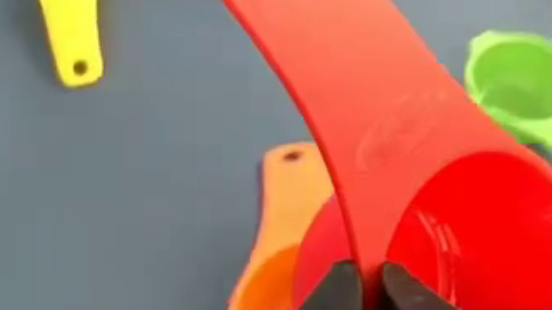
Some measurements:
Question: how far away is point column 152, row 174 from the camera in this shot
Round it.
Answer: 34 centimetres

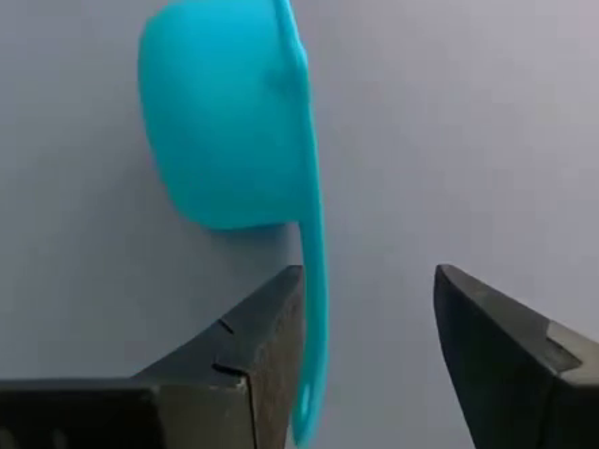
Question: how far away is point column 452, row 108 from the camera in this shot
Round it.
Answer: 18 centimetres

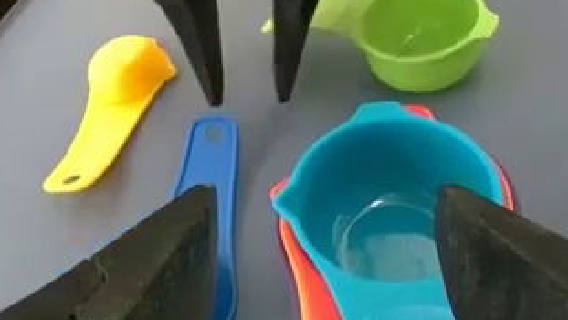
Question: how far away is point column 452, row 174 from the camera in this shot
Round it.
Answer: 22 centimetres

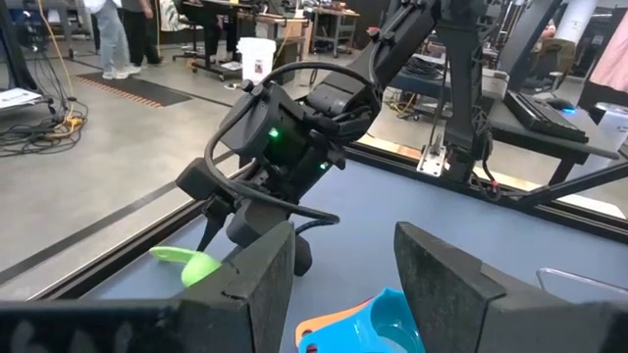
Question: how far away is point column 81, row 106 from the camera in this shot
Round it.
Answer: 306 centimetres

